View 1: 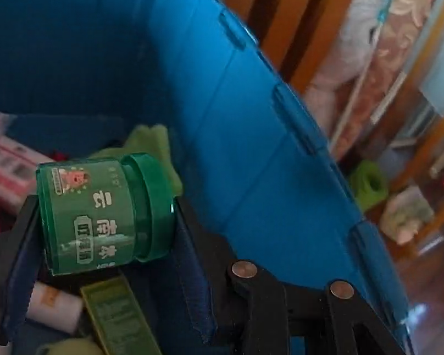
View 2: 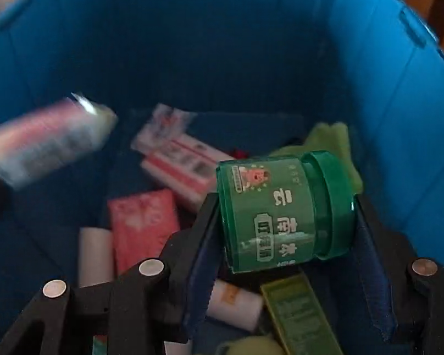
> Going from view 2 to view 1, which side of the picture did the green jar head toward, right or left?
left
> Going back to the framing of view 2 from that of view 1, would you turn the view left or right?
left
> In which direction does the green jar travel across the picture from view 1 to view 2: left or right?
right
